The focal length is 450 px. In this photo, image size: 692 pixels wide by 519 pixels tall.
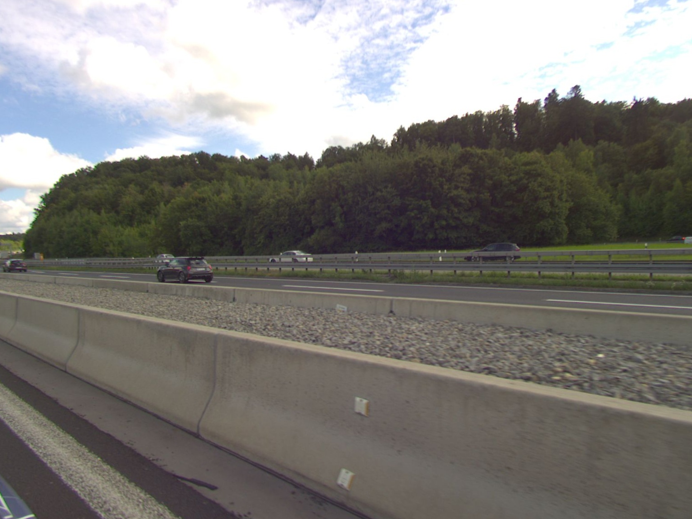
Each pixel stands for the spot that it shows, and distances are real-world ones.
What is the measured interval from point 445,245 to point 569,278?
46.4m

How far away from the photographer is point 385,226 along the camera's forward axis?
6337 centimetres

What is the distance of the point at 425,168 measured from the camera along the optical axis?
6320cm

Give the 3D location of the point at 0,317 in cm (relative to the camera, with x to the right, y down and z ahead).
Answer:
(-725, 119, 953)

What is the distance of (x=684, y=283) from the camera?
1532 centimetres

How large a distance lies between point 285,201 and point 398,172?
19181mm

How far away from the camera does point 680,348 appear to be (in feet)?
11.1

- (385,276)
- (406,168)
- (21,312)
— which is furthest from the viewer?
(406,168)

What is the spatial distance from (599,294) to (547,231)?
4932cm

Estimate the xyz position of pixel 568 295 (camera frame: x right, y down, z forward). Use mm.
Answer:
(7219, 1136, 14666)

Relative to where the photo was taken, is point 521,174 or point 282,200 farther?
point 282,200

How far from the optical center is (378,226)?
65168 mm

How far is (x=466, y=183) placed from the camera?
6427 centimetres

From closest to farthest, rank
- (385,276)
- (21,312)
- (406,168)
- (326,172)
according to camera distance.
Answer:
(21,312) < (385,276) < (406,168) < (326,172)

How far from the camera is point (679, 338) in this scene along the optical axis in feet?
12.3

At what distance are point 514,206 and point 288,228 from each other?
1359 inches

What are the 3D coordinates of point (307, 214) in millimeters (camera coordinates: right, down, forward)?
(-6155, -6987, 71894)

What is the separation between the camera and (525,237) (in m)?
64.7

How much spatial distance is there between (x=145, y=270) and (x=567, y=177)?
201ft

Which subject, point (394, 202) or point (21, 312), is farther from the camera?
point (394, 202)

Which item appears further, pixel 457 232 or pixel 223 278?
pixel 457 232

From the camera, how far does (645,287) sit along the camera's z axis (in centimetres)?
1594

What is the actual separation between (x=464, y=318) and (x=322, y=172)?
66.4 m
